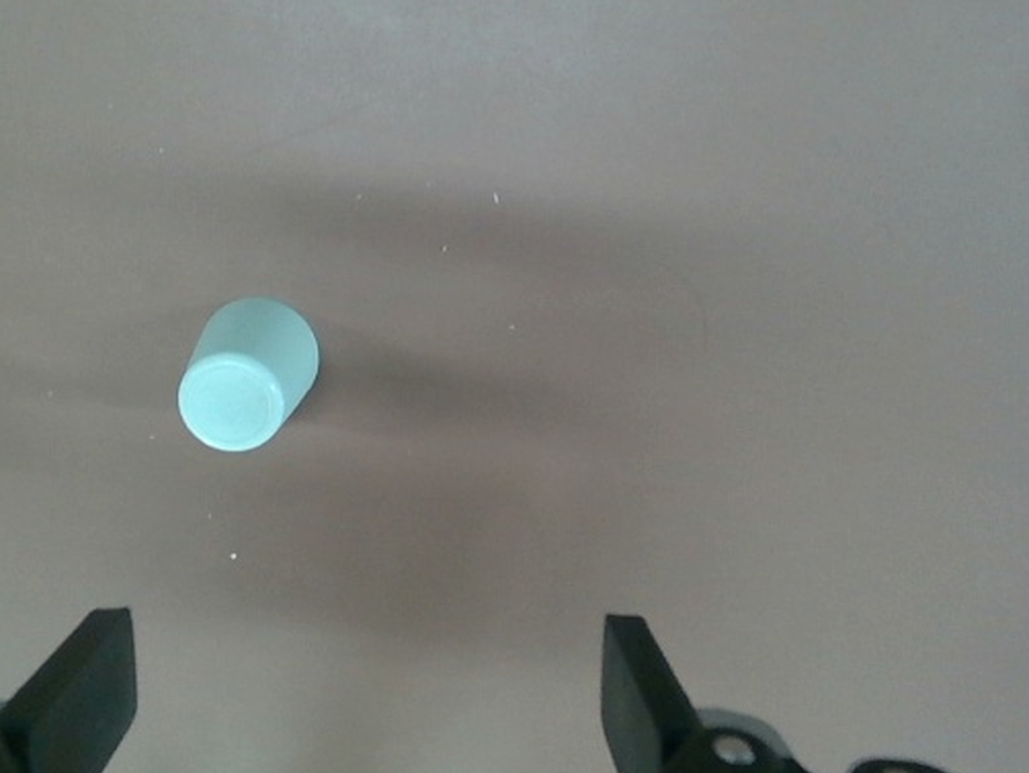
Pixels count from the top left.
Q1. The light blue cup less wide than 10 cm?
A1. Yep

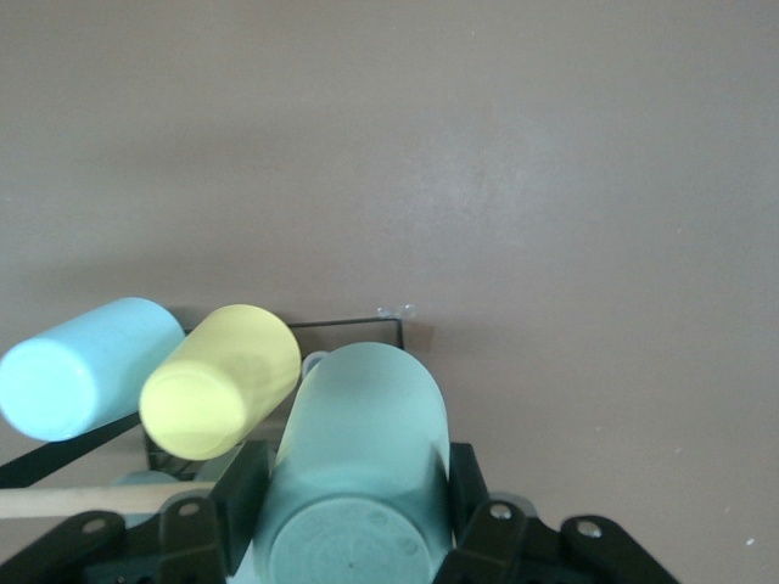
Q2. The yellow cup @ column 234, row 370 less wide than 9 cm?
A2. Yep

